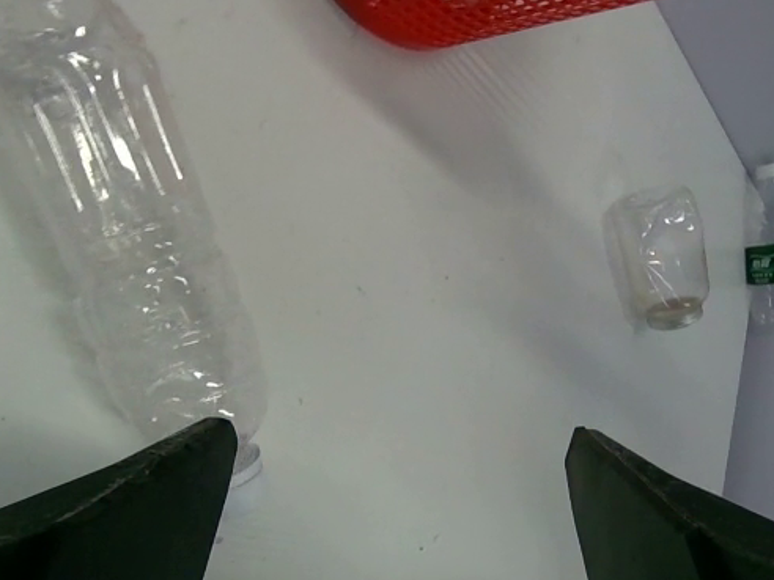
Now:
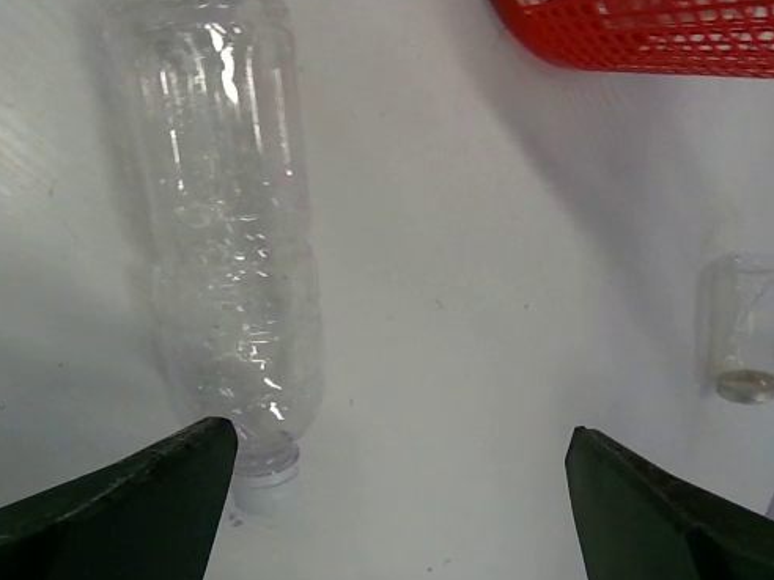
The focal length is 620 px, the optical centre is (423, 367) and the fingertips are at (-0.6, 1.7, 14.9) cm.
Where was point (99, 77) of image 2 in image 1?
out of view
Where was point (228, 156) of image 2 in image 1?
[119, 174]
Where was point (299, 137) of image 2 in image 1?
[184, 151]
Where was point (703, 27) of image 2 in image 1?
out of view
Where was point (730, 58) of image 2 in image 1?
[567, 6]
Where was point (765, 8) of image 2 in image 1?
out of view
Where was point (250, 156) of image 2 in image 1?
[141, 170]
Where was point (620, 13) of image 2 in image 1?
out of view
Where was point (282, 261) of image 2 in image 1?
[195, 263]
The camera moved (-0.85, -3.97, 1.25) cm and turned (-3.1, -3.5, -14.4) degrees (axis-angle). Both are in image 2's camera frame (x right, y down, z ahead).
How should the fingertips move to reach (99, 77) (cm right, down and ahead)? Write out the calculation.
Match in image 1: out of view, so can't triangulate
Estimated depth ≈ 22.5 cm
Right of the camera ≈ -11.9 cm
Down from the camera ≈ -10.7 cm
From the fingertips = (right, down, depth) − fingertips = (-11.9, -10.7, 22.5) − (-0.6, 1.7, 14.9) = (-11.3, -12.4, 7.6) cm
Is that point where the fingertips would close? no
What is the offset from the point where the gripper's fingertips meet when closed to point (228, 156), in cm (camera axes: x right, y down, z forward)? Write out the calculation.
Match in image 1: (119, 174)
Lens distortion: small
With the camera's turn undone = (119, 174) rotated by (3.1, 3.5, 14.4) degrees = (219, 77)
Parallax in y = 77 − 156 = -79 px
Pixels from centre = 77 − 367 = -290 px
Depth = (focal length × move down − pixels from centre × move ahead) / parallax = (620 × (-3.97) − (-290) × 1.25) / (-79) = (-2461.4 − (-362.5)) / (-79) = -2098.9 / (-79) = 26.6 cm
Right of the camera = (x − centre x) × depth / focal length = (228 − 423) × 26.6 / 620 = -8.4 cm
Down from the camera = (y − centre y) × depth / focal length = (156 − 367) × 26.6 / 620 = -9.1 cm
From the fingertips = (right, down, depth) − fingertips = (-8.4, -9.1, 26.6) − (-0.6, 1.7, 14.9) = (-7.8, -10.8, 11.7) cm
Is that point where the fingertips would close? no
